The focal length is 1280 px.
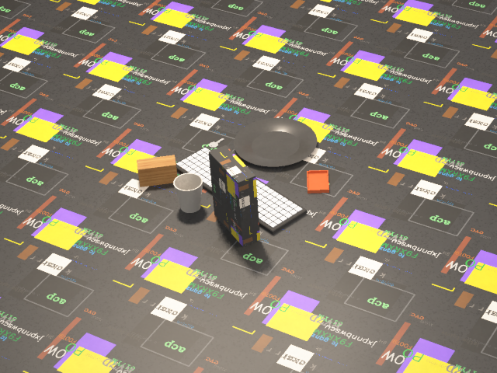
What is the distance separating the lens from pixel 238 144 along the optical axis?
3.786m

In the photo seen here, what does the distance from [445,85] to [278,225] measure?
0.853 m

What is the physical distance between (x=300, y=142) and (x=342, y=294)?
2.187ft

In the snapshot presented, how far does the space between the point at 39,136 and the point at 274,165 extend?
2.467ft

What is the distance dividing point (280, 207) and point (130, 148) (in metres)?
0.561

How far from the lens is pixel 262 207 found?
3.541 metres

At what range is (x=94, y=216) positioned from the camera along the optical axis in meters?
3.579

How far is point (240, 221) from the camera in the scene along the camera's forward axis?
11.109 feet

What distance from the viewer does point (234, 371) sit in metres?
3.075

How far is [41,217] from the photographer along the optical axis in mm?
3590

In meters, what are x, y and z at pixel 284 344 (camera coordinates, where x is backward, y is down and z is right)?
(-3.136, 0.388, 0.089)

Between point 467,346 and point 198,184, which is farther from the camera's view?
point 198,184

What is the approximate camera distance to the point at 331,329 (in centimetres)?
316.9

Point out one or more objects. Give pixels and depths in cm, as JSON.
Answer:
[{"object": "cup", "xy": [189, 191], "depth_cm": 350.5}, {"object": "tray", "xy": [318, 181], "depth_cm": 364.0}]

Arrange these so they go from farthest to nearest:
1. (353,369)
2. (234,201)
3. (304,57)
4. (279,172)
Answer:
(304,57) > (279,172) > (234,201) > (353,369)

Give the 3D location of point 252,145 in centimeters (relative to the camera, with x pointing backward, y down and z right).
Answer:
(-379.4, -12.1, 1.3)

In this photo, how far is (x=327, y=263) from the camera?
3365 millimetres

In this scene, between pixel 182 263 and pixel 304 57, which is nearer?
pixel 182 263
